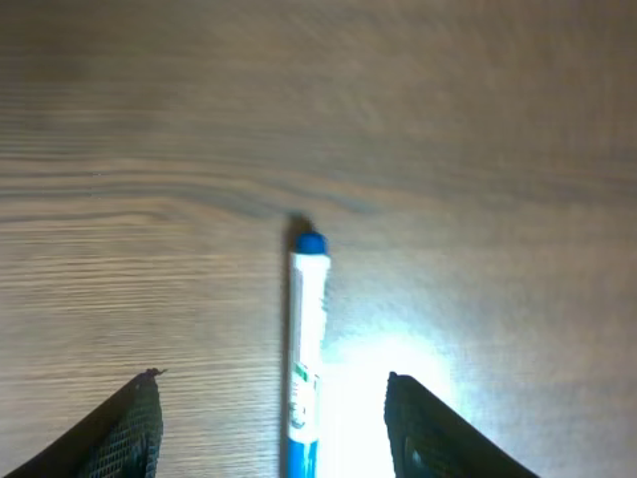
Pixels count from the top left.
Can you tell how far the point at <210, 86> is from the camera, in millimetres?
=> about 186 millimetres
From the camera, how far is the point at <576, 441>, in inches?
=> about 10.5 inches
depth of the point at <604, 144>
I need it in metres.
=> about 0.239 metres
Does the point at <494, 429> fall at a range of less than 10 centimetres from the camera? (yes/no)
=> no
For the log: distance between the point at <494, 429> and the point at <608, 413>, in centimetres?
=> about 7.4 centimetres
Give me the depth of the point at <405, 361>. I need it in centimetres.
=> about 23.1 centimetres
